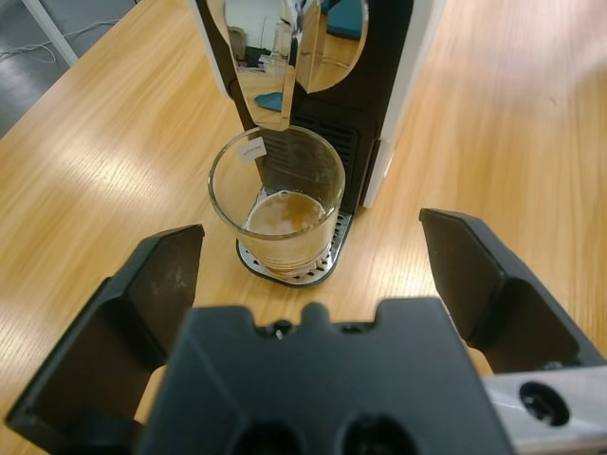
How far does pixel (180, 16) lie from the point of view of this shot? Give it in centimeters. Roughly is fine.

I'd say 38 centimeters.

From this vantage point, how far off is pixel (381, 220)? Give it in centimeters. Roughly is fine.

The depth is 26 centimeters.

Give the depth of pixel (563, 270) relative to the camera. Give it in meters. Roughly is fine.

Looks like 0.24 meters.

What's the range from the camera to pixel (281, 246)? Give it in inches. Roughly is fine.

Pixel (281, 246) sits about 6 inches away.

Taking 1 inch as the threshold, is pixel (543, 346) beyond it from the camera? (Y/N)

Y

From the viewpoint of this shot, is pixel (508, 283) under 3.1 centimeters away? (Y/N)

N

